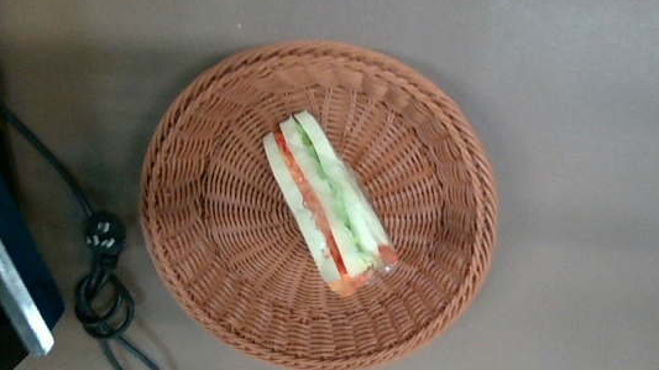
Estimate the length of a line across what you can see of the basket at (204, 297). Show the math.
True size ≈ 29.2 cm
Edges: (141, 206), (496, 206)
Size in pixels = 496 - 141 = 355 px
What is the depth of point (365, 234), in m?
0.33
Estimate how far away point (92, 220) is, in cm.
44.7
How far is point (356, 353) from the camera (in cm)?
44.9
